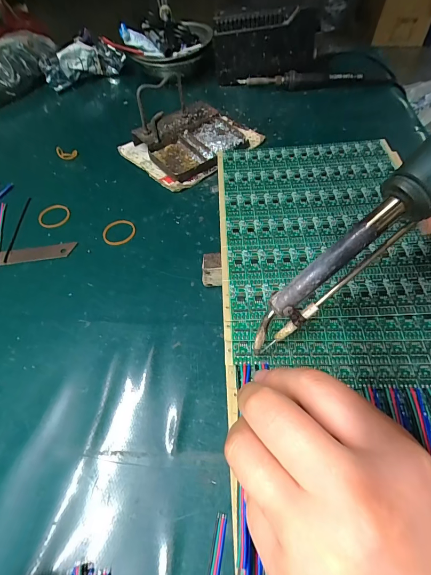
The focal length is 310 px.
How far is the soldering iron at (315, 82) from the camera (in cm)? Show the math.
Edge pixels: (236, 81), (395, 80)
Physical span across the view ~ 23.1 cm
Apparent span = sqrt((395 - 236)**2 + (81 - 80)**2) = 159 px
Distance = focal length * physical span / apparent span = 310 * 23.1 / 159 = 45.0 cm
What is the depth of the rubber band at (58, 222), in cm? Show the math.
Edge pixels: (38, 216), (70, 216)
Physical span across the view ~ 3.5 cm
Apparent span = 70 - 38 = 32 px
Distance = focal length * physical span / apparent span = 310 * 3.5 / 32 = 33.9 cm
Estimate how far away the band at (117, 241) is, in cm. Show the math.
Edge pixels: (102, 232), (136, 232)
Physical span across the view ~ 3.5 cm
Apparent span = 136 - 102 = 34 px
Distance = focal length * physical span / apparent span = 310 * 3.5 / 34 = 31.9 cm
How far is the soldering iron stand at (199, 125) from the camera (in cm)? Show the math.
Edge pixels: (117, 149), (265, 137)
Physical span across the view ~ 17.4 cm
Apparent span = sqrt((265 - 117)**2 + (149 - 137)**2) = 148 px
Distance = focal length * physical span / apparent span = 310 * 17.4 / 148 = 36.4 cm
